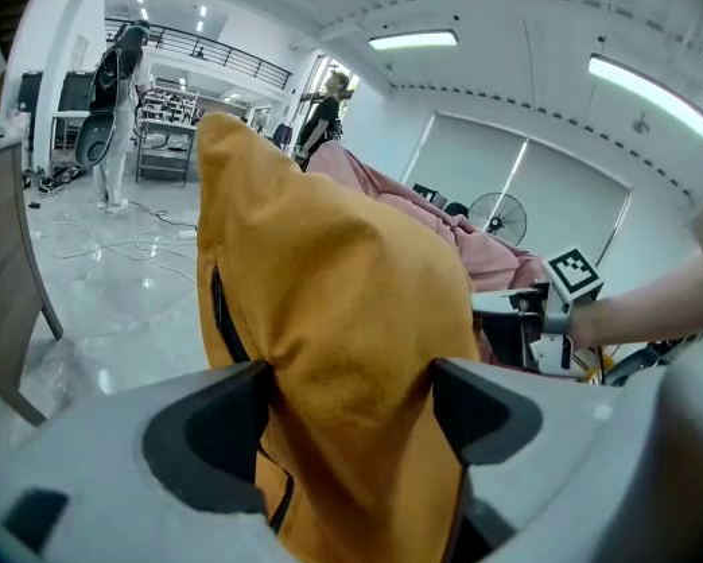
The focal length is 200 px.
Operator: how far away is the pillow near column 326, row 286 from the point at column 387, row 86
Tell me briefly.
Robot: Around 506.4 cm.
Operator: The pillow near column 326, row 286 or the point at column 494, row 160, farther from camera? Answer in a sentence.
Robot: The point at column 494, row 160 is the farther one.
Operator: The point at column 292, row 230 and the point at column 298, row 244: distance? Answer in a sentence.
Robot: I get 0.7 cm.
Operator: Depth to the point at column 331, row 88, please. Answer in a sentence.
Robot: Its depth is about 147.9 cm.
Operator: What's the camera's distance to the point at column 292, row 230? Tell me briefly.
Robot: Estimated at 9.8 cm.
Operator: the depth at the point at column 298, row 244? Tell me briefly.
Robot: Close to 9.9 cm.
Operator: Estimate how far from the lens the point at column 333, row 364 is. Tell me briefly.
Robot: Estimated at 9.8 cm.
